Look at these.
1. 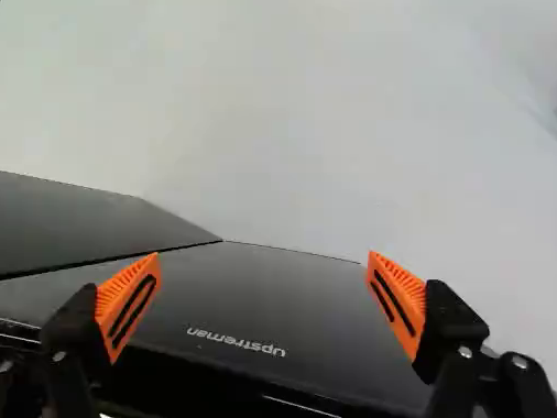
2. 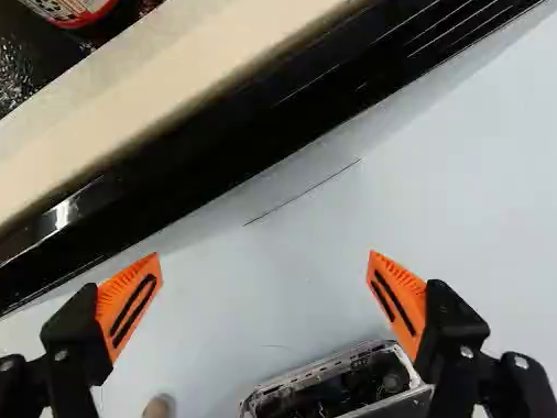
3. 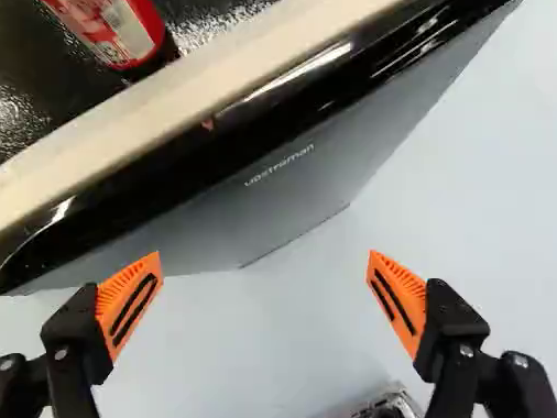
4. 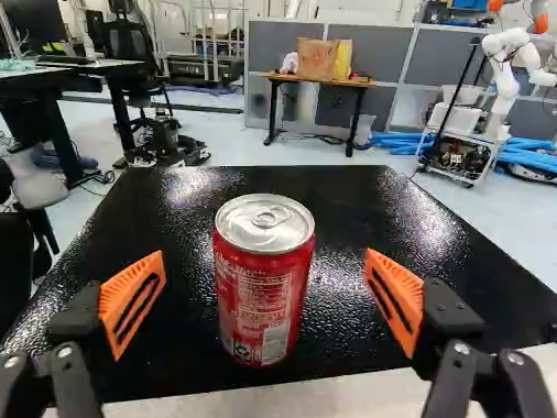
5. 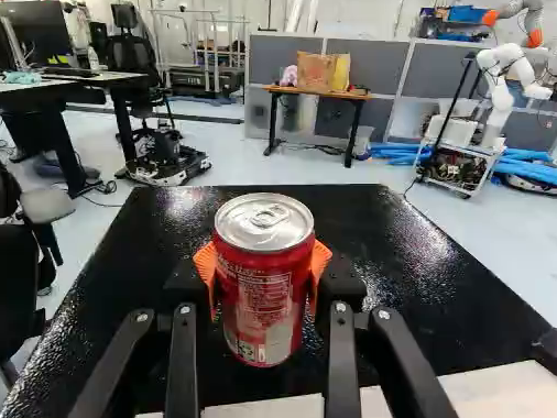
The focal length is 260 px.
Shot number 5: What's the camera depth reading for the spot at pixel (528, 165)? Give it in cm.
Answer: 268 cm
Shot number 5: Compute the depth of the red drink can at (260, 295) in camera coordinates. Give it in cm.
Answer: 15 cm
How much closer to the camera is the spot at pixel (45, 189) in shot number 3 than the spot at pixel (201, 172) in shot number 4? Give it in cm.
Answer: 23 cm
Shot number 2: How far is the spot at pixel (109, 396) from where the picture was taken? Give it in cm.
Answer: 101 cm
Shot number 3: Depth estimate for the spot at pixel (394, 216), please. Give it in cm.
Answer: 97 cm
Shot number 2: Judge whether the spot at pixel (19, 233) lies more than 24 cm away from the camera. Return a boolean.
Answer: false
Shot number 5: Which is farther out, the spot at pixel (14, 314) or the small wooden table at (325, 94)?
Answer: the small wooden table at (325, 94)
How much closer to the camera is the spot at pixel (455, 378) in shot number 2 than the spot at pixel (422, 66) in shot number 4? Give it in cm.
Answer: 254 cm
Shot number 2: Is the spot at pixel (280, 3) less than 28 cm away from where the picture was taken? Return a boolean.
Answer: true
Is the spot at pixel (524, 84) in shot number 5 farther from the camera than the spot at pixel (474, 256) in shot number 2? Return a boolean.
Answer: true
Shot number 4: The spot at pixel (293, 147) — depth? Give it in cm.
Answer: 292 cm
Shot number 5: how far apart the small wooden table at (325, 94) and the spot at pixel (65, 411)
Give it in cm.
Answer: 248 cm
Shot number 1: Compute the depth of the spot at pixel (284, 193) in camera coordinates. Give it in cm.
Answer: 96 cm
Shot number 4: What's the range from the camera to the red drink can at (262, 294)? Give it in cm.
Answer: 14 cm
